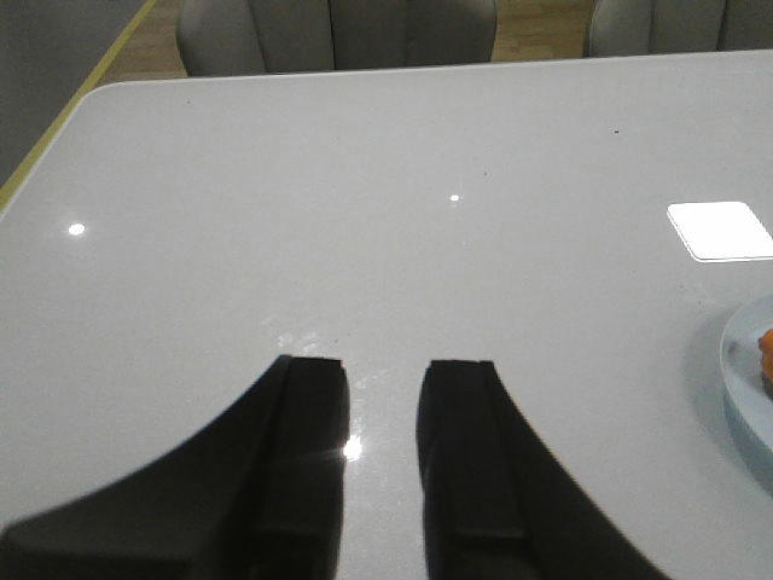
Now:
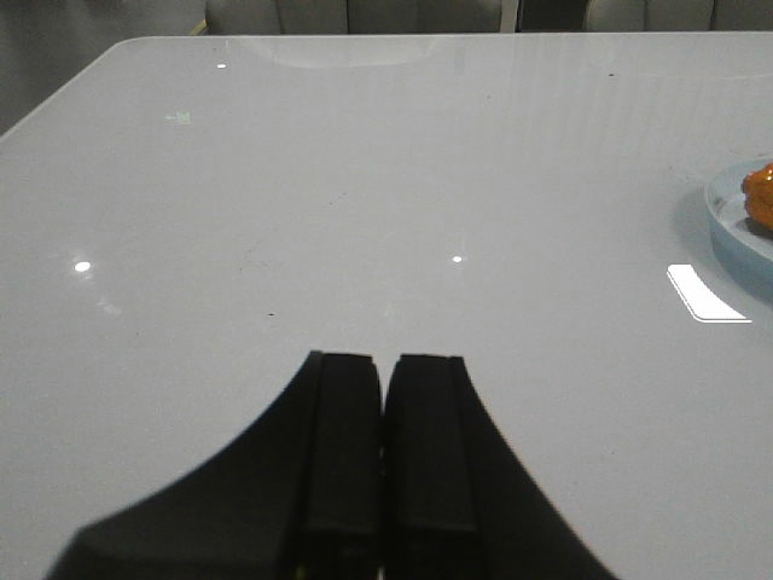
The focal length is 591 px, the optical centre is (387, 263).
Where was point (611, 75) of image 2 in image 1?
[617, 131]
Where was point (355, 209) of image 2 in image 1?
[349, 364]
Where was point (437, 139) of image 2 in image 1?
[433, 244]
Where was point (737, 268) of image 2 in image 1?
[754, 455]
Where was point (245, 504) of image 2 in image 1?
on the gripper
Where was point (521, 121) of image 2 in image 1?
[521, 211]
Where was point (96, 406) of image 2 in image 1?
out of view
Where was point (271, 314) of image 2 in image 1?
hidden
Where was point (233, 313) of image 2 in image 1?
hidden
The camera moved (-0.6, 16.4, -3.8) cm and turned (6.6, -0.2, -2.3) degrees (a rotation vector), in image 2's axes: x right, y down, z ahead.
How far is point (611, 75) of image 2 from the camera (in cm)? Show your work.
In image 1: (617, 131)
Lens distortion: small
Corrected for the turn = (617, 131) rotated by (-6.6, 0.2, 2.3) degrees = (619, 210)
Shift in y = 210 − 75 = 135 px
Pixels from centre = 210 − 263 = -53 px
Depth = (focal length × move down − pixels from centre × move ahead) ÷ shift = (591 × 16.4 − (-53) × (-3.8)) ÷ 135 = (9692.4 − 201.4) ÷ 135 = 9491 ÷ 135 = 70.3 cm
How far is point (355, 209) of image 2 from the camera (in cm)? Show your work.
In image 1: (349, 364)
Lens distortion: small
Corrected for the turn = (349, 364) rotated by (-6.6, 0.2, 2.3) degrees = (345, 434)
Shift in y = 434 − 209 = 225 px
Pixels from centre = 434 − 263 = 171 px
Depth = (focal length × move down − pixels from centre × move ahead) ÷ shift = (591 × 16.4 − 171 × (-3.8)) ÷ 225 = (9692.4 − (-649.8)) ÷ 225 = 10342.2 ÷ 225 = 46.0 cm
